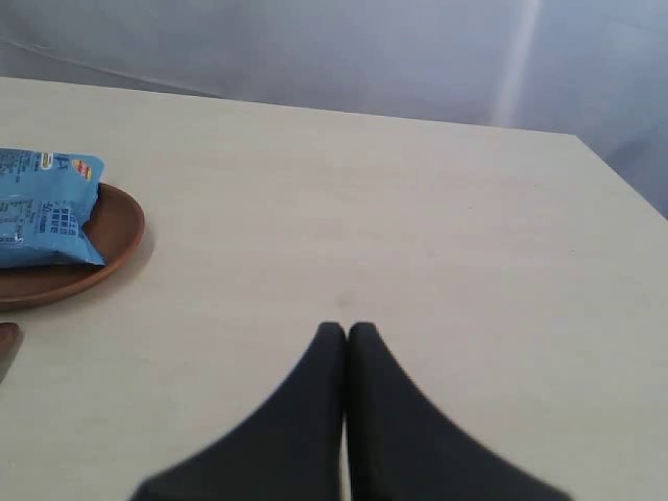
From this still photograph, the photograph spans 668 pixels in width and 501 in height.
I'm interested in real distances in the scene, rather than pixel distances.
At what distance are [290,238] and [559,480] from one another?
256 millimetres

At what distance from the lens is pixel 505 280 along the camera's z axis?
429 mm

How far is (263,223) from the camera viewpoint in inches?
17.63

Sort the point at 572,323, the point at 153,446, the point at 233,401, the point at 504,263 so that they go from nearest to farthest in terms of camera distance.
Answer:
the point at 153,446 < the point at 233,401 < the point at 572,323 < the point at 504,263

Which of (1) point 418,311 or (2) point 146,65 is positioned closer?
(1) point 418,311

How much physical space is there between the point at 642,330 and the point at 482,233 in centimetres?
14.8

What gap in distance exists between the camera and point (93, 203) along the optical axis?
0.401 metres

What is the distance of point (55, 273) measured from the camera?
0.353m

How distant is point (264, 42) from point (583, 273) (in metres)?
0.668

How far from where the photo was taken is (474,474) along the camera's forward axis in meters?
0.060

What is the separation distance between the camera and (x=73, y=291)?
333mm

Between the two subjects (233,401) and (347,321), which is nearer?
(233,401)

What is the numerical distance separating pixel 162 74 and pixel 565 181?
701 mm

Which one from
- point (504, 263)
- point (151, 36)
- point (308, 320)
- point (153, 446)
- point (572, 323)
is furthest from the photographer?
point (151, 36)

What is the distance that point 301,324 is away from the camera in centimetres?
35.7

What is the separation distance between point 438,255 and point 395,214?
0.066m

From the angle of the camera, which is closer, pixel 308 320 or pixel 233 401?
pixel 233 401

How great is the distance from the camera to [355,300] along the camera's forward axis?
0.385 m

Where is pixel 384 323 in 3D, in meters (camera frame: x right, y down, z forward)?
(0.037, 0.067, 0.369)

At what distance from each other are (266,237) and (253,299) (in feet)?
0.250

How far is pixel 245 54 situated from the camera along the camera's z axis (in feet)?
2.991

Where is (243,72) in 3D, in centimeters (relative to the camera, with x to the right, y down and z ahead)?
(-16.1, -28.2, 93.1)

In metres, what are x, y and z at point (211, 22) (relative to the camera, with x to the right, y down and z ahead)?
(-0.207, -0.351, 0.879)
